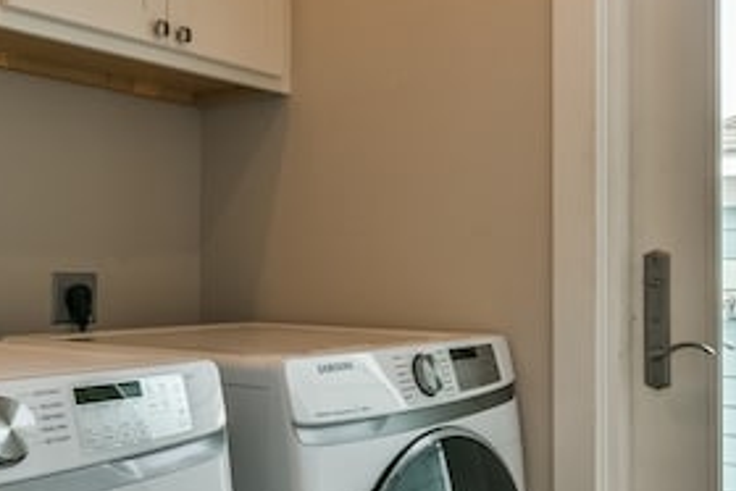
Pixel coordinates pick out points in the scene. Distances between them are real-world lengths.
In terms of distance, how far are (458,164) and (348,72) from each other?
13.6 inches

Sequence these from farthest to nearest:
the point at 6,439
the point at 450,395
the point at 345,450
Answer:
the point at 450,395
the point at 345,450
the point at 6,439

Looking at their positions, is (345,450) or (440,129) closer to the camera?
(345,450)

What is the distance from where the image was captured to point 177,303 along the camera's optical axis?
6.89ft

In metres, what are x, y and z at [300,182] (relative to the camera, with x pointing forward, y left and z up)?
(1.99, 0.15, 0.14)

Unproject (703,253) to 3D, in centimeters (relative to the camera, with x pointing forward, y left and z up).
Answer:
(156, -59, -1)

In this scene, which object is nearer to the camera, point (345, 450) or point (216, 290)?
point (345, 450)

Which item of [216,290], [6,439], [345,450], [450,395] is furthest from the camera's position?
[216,290]

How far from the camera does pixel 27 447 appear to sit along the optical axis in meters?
0.83

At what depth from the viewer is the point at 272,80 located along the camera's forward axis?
6.43ft

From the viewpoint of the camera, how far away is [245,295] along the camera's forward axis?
2069mm

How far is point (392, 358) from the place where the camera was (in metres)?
1.31

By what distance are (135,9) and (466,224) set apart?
2.43ft

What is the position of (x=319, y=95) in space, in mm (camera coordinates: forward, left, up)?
(1965, 107, 329)

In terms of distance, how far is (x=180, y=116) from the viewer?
213cm

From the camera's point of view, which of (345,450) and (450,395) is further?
(450,395)

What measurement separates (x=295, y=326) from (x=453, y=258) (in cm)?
38

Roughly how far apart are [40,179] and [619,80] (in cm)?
116

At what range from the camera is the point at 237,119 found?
6.90ft

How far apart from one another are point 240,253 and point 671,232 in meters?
0.98

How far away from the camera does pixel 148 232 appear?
2.04 m

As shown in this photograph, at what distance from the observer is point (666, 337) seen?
1582mm

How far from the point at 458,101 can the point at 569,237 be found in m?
0.37
